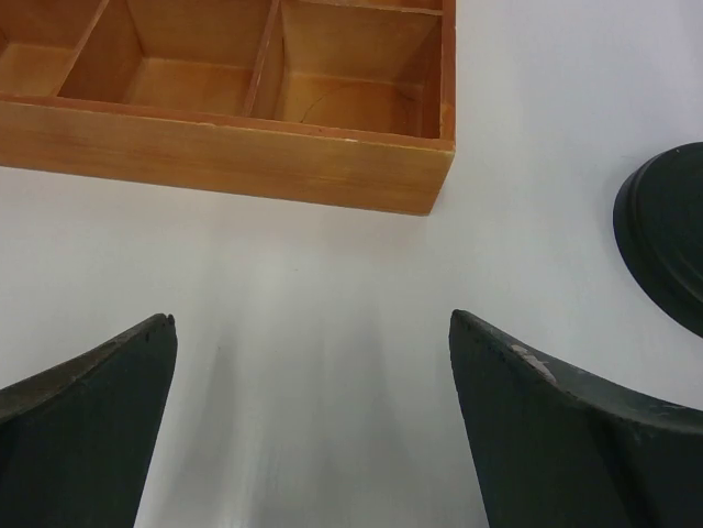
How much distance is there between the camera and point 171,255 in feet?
0.710

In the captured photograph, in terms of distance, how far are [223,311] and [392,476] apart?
0.097 m

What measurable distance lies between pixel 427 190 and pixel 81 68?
169 mm

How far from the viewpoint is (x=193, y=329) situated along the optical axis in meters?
0.201

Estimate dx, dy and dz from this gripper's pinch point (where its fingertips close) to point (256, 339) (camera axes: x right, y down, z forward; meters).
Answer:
(-0.028, 0.013, 0.053)

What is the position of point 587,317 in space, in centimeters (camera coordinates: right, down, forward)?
(10.5, 2.4, 21.9)

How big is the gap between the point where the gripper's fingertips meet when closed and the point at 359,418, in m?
0.062

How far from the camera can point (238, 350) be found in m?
0.199

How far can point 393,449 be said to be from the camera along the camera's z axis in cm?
18.6

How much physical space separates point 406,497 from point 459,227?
4.90 inches

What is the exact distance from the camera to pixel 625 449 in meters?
0.067

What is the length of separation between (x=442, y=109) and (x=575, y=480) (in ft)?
0.532

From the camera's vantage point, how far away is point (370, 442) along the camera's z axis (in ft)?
0.610

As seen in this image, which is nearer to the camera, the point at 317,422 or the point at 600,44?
the point at 317,422

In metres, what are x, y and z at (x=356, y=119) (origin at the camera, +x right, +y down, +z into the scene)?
(0.002, -0.078, 0.259)

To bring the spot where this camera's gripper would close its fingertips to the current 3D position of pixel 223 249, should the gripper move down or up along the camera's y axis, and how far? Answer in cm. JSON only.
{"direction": "up", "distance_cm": 2.6}

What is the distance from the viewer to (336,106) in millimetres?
263

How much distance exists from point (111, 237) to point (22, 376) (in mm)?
71

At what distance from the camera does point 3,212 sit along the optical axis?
22.0cm

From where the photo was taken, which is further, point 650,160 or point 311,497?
point 650,160

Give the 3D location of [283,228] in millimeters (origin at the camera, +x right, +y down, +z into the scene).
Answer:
(-33, -17, 228)

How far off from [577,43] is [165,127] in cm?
26.0

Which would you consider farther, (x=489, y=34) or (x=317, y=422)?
(x=489, y=34)

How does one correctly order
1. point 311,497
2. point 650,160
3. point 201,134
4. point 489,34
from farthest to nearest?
1. point 489,34
2. point 650,160
3. point 201,134
4. point 311,497

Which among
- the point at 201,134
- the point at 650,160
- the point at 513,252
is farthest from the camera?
the point at 650,160

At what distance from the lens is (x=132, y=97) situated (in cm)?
25.4

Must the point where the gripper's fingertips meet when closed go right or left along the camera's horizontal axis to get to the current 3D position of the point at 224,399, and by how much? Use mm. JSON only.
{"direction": "left", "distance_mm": 39}
